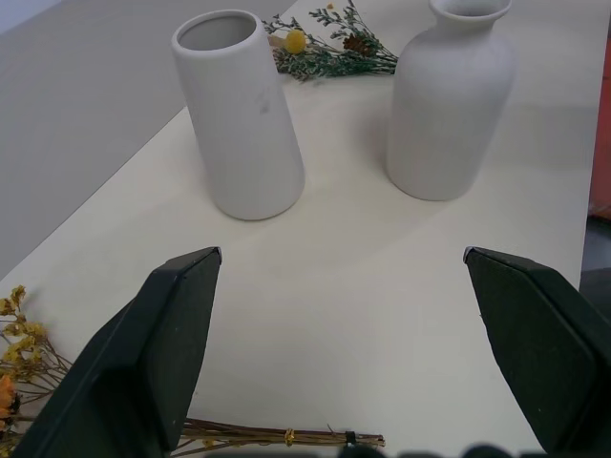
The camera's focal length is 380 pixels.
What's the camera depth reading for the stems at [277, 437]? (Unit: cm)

21.0 centimeters from the camera.

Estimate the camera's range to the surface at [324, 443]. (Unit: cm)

The depth is 20.6 centimeters.

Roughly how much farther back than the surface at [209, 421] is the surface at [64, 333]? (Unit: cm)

Roughly 4.7 centimeters farther from the camera.

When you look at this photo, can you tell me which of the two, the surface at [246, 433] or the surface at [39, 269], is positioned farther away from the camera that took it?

The surface at [39, 269] is further.

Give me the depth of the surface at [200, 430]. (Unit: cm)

Looks like 21.3 centimeters.

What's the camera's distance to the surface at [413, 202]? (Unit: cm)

Its depth is about 30.3 centimeters.

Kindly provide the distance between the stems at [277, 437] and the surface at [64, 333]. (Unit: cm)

17.1 centimeters or so.

